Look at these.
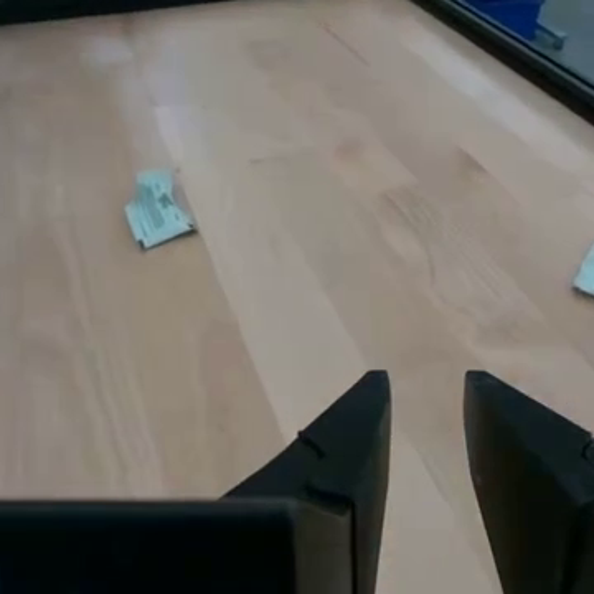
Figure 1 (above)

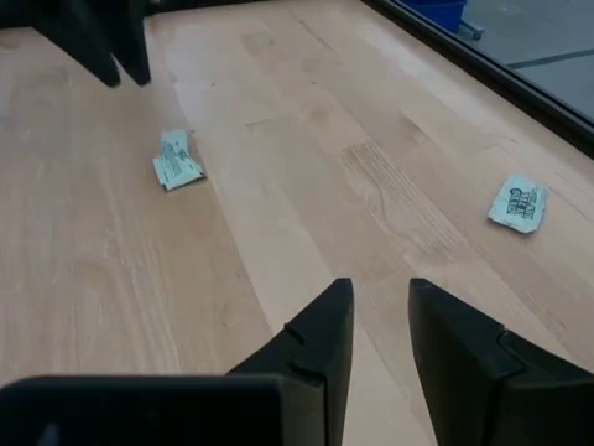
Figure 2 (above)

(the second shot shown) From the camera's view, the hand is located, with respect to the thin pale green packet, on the left.
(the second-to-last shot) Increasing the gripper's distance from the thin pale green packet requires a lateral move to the right.
